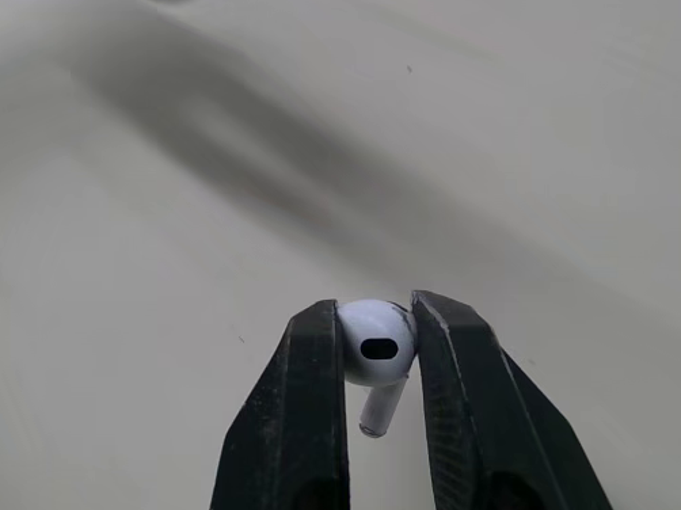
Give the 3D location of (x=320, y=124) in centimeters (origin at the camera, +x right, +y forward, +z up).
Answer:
(-1.0, 26.1, 6.4)

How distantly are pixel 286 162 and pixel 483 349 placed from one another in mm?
189

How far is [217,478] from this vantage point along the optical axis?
6.2 centimetres

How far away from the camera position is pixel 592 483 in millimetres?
61

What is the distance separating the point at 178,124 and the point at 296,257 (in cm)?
10.9

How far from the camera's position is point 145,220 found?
23.6 centimetres

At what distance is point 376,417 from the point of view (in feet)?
0.357

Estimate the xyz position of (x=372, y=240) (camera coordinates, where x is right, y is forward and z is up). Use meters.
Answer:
(0.013, 0.219, 0.006)

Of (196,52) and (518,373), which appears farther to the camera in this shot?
(196,52)

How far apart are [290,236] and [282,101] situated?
87 millimetres

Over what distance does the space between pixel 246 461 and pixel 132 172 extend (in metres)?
0.221

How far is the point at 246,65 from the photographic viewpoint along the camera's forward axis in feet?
0.958

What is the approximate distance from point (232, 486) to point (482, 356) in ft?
0.121

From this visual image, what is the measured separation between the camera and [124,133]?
272 millimetres

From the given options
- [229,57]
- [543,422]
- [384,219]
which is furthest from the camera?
[229,57]

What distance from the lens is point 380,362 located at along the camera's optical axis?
91 millimetres

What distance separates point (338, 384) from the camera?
0.231ft

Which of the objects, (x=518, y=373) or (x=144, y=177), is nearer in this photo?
(x=518, y=373)

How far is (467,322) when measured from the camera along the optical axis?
82 millimetres

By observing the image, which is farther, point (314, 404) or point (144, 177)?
point (144, 177)

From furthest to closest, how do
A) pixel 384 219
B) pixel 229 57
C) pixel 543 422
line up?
pixel 229 57 → pixel 384 219 → pixel 543 422

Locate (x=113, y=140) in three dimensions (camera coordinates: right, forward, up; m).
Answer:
(-0.116, 0.269, 0.058)

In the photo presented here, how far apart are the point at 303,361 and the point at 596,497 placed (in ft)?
0.129
